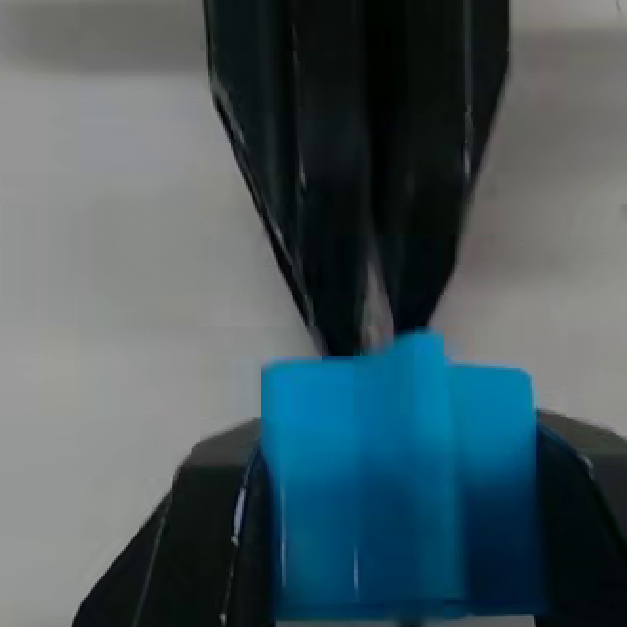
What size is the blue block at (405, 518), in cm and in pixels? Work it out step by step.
Physical size ≈ 2.9 cm
Edges: (392, 344), (414, 621)
Apparent size = sqrt((414 - 392)^2 + (621 - 344)^2) = 278 px
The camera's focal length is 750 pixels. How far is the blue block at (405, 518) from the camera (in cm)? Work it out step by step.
Depth = focal length * physical size / apparent size = 750 * 2.9 / 278 = 7.8 cm
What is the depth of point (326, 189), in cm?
8.5
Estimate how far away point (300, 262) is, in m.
0.09
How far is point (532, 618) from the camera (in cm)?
9.1
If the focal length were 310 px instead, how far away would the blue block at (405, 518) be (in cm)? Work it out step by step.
Depth = focal length * physical size / apparent size = 310 * 2.9 / 278 = 3.2 cm
